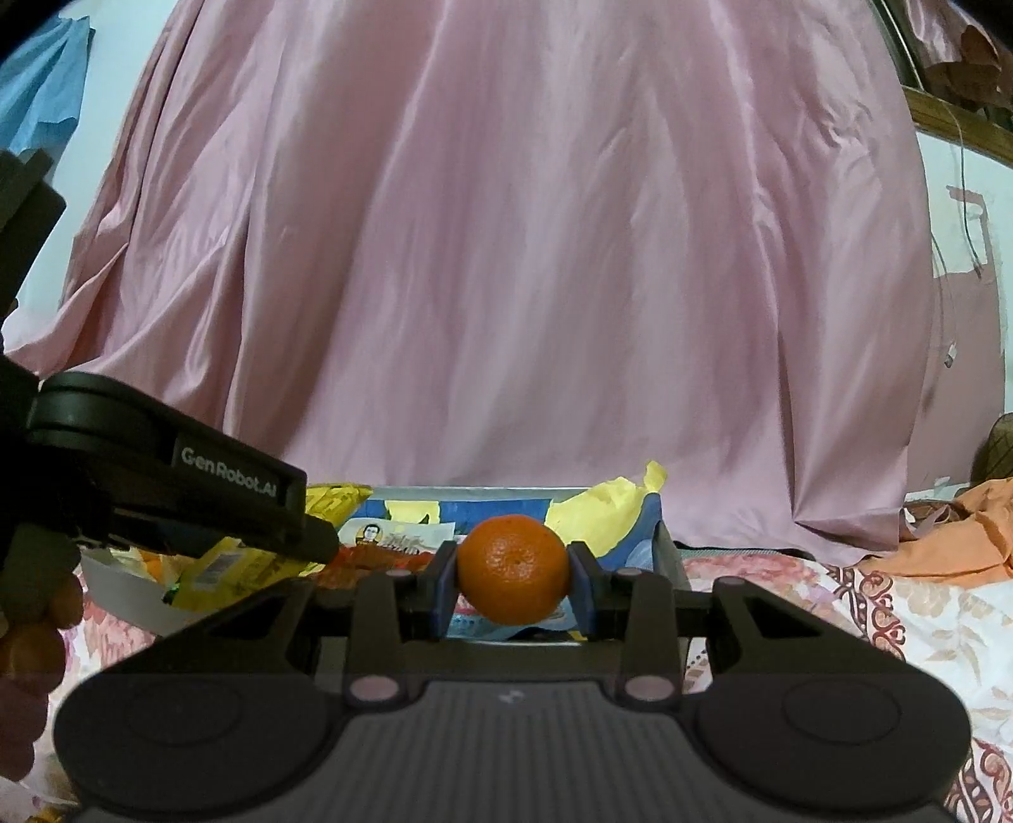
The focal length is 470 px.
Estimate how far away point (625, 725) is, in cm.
4.8
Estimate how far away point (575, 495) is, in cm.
38.1
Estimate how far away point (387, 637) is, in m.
0.069
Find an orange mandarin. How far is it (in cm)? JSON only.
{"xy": [513, 567], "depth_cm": 12.1}
